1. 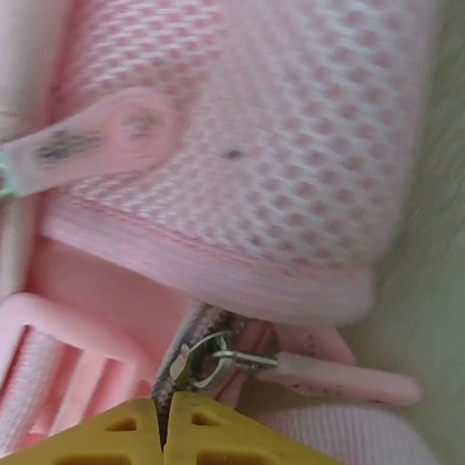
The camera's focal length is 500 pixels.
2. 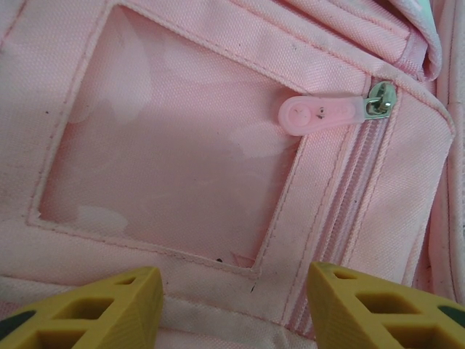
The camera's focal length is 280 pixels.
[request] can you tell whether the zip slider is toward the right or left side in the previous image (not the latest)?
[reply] Left.
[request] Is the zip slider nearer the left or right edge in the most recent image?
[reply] Right.
